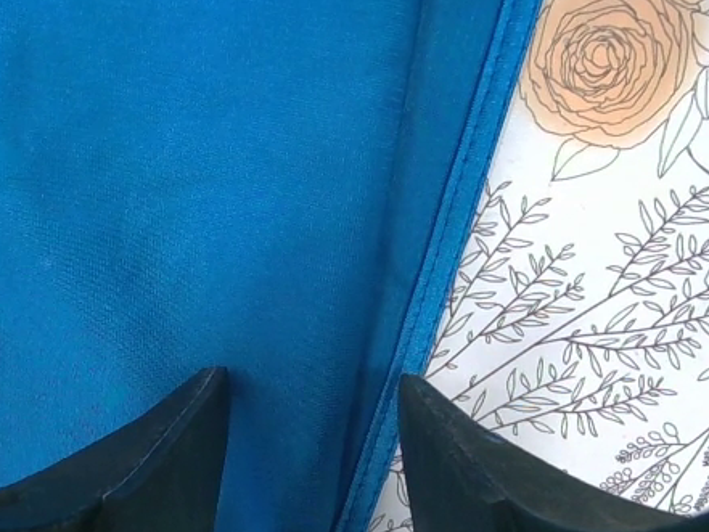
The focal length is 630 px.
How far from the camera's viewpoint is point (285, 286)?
145mm

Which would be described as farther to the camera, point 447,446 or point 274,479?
point 274,479

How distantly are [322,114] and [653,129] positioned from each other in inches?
2.99

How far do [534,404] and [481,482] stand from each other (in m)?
0.088

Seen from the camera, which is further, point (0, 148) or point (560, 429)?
point (560, 429)

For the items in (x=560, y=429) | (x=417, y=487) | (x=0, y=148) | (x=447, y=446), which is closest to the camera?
(x=447, y=446)

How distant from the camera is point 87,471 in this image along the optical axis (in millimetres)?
82

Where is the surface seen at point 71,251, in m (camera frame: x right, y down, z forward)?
(-0.066, -0.003, 0.143)

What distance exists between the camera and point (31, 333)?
148mm

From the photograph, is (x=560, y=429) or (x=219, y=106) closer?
(x=219, y=106)

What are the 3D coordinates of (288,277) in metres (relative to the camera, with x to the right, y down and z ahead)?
(-0.015, 0.003, 0.144)

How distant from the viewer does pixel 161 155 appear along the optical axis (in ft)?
0.457

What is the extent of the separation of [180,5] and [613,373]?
134mm

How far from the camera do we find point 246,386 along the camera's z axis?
0.487 ft

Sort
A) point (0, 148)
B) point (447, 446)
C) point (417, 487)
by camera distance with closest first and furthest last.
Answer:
point (447, 446) → point (417, 487) → point (0, 148)

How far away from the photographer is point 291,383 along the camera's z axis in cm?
14.7

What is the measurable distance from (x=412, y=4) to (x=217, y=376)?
0.089m

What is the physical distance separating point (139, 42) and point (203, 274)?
5.2 centimetres

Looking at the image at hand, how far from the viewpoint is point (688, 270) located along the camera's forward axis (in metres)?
0.157

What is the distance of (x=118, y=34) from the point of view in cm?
13.4

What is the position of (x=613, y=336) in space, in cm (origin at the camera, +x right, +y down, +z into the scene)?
(6.4, 1.8, 16.0)

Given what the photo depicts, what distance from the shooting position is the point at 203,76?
0.136m
